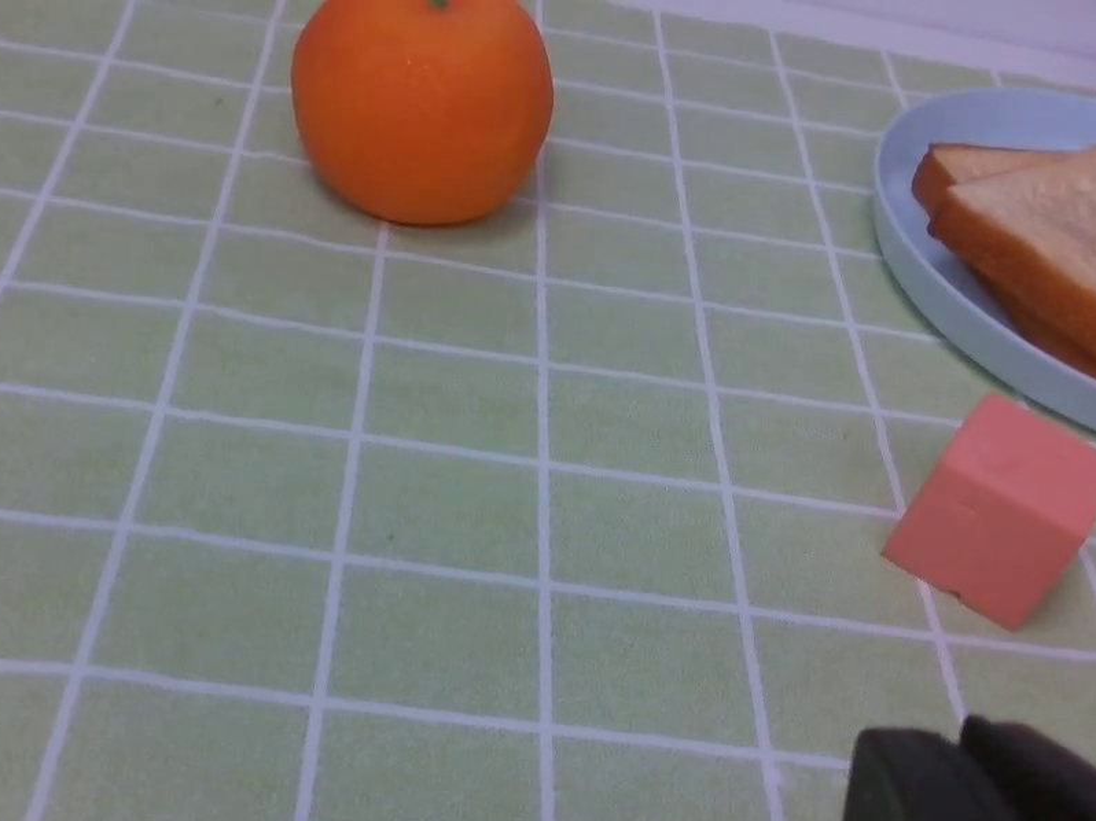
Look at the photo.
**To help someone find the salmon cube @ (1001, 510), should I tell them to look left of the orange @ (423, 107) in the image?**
no

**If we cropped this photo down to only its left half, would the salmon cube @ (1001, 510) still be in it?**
no

